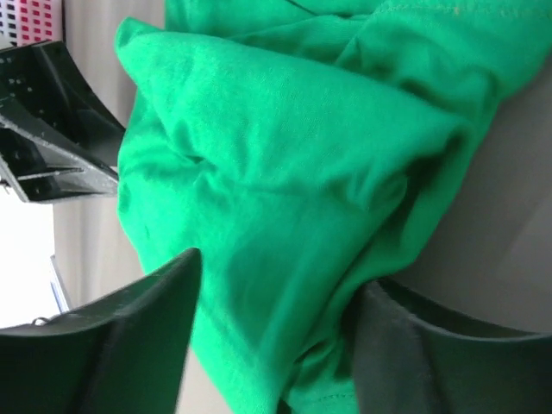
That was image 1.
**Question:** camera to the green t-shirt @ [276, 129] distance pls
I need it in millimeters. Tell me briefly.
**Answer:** 106 mm, roughly.

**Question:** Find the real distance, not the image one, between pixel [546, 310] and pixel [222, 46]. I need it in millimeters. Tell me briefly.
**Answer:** Somewhere around 140 mm.

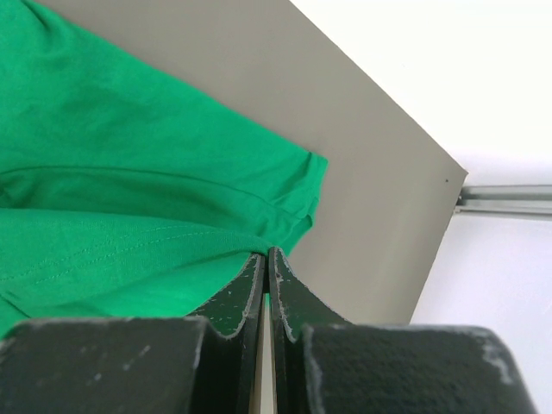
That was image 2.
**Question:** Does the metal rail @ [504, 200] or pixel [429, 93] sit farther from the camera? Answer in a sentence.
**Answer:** The farther one is the metal rail @ [504, 200].

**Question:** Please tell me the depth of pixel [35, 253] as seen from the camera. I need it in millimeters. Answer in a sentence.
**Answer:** It's 177 mm away.

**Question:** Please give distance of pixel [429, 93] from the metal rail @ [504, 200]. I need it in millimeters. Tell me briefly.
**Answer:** 187 mm or so.

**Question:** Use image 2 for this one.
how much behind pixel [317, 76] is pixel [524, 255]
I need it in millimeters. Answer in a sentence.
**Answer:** Pixel [524, 255] is 69 mm farther back.

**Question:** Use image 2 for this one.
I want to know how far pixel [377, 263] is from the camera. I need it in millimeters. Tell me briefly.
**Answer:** Maybe 360 mm.

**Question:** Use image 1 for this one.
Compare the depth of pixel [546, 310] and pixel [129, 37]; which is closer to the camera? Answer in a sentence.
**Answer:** That would be pixel [546, 310].

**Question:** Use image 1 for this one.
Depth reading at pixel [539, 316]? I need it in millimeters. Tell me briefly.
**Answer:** Roughly 97 mm from the viewpoint.

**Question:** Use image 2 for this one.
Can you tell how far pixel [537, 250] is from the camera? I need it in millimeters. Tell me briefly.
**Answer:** 372 mm or so.

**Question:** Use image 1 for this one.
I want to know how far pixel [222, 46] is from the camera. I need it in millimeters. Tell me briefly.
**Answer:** Close to 131 mm.

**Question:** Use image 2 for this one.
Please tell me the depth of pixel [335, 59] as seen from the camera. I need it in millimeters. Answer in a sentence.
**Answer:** That's 320 mm.

